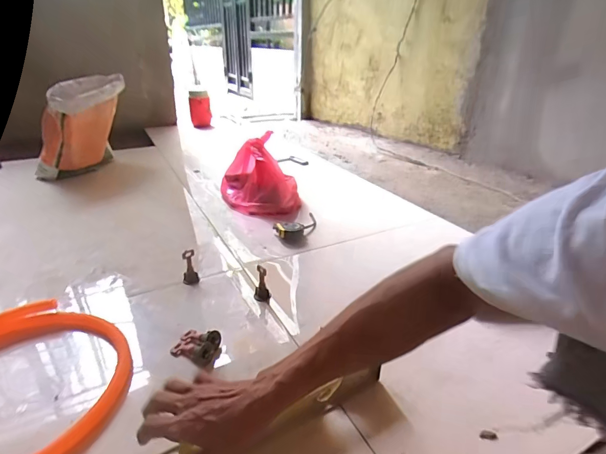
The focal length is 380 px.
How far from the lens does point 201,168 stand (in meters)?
2.329

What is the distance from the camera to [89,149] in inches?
56.85

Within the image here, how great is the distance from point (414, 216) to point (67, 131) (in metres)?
1.217

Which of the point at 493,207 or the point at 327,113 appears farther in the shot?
the point at 327,113

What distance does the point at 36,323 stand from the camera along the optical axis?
0.643 m

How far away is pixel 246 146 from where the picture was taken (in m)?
1.208

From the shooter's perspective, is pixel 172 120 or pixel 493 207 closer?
pixel 493 207

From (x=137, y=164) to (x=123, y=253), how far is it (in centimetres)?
84.7

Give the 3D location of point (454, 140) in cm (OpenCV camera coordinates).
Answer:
(74.2, -42.5, 187.8)

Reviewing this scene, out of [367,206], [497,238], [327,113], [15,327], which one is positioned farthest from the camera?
[327,113]

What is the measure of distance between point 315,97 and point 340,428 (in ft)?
8.342

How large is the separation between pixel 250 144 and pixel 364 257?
533 millimetres

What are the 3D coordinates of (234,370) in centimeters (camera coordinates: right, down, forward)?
(-10.8, 22.8, 60.6)

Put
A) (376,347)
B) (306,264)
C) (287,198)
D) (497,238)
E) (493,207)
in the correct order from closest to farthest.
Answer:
(497,238) < (376,347) < (306,264) < (287,198) < (493,207)

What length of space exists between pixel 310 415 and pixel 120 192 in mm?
1308

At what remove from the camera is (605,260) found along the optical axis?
19.8cm

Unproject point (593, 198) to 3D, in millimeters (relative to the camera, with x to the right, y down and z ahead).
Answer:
(159, -15, 209)

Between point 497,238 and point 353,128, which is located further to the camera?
point 353,128

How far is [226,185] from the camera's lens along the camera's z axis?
1254 mm

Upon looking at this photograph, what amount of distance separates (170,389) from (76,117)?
1.268 metres

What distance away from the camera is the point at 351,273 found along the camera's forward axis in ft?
2.910

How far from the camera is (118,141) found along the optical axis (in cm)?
221.3

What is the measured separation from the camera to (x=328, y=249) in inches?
37.30
